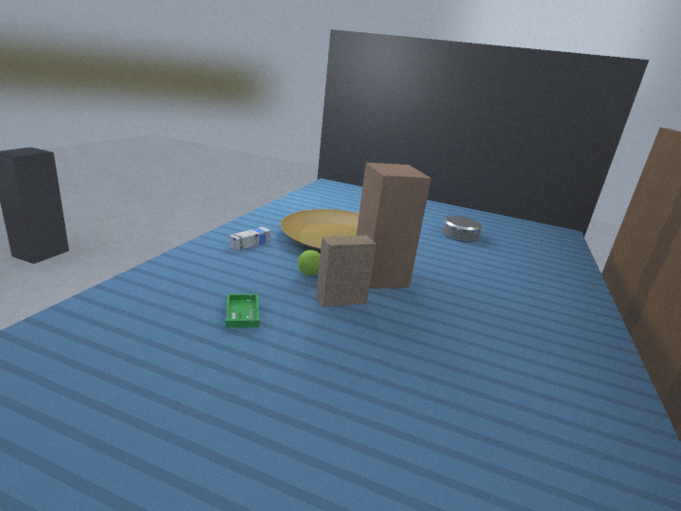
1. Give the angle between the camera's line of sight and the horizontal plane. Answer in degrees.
24
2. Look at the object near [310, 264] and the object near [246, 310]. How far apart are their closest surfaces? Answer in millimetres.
101
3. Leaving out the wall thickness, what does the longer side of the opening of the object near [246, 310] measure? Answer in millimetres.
64
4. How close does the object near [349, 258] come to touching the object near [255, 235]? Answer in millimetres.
204
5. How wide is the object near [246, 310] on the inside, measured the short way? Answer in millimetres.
37
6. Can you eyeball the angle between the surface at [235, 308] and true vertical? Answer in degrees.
90
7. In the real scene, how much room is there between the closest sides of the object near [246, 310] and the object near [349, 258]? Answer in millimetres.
89
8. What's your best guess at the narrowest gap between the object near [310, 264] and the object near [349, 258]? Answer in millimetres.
52
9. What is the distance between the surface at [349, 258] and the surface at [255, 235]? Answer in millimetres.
258
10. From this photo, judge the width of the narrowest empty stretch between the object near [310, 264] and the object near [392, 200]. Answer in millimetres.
62
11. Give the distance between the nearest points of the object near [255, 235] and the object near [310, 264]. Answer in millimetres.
125
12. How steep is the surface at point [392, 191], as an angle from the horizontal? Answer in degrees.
90
